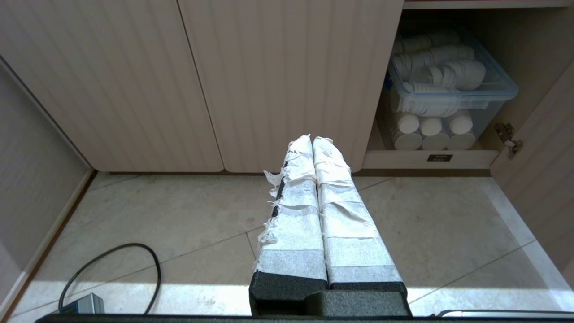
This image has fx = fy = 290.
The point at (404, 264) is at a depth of 78 centimetres.
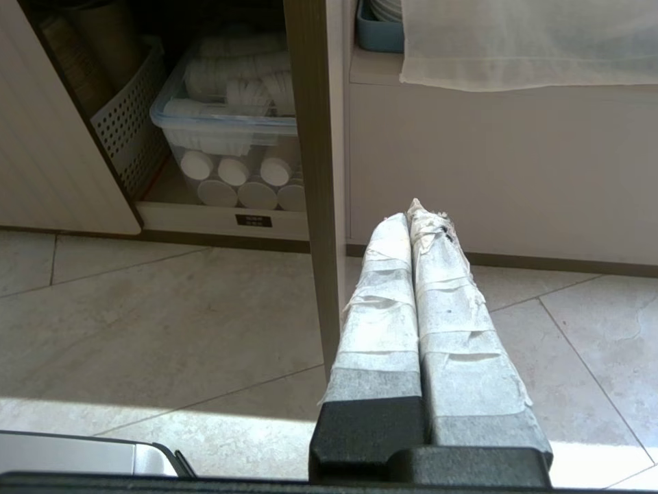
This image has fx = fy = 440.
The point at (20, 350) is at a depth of 85 centimetres.
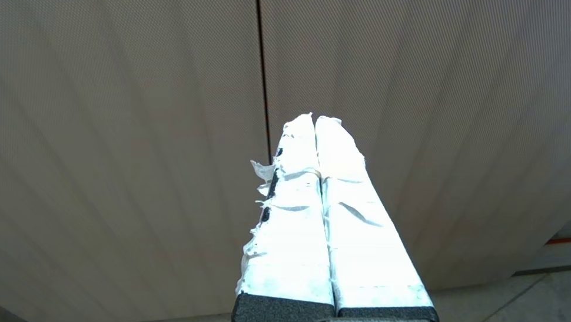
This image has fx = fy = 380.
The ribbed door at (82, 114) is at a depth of 31 centimetres.
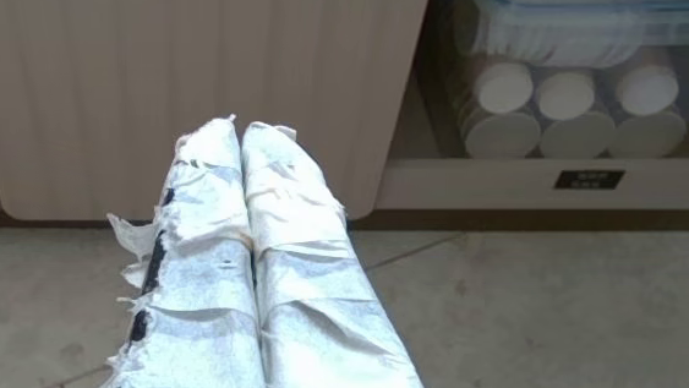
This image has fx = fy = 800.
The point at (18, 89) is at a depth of 73 centimetres.
